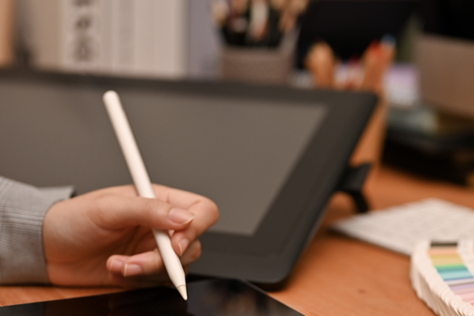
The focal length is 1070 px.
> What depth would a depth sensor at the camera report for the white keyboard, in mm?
851 millimeters
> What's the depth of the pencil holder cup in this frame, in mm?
1081 millimeters
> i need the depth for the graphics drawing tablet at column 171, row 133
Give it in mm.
844 millimeters
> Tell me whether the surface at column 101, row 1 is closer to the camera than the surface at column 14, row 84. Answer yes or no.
No
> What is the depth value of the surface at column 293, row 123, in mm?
837 millimeters
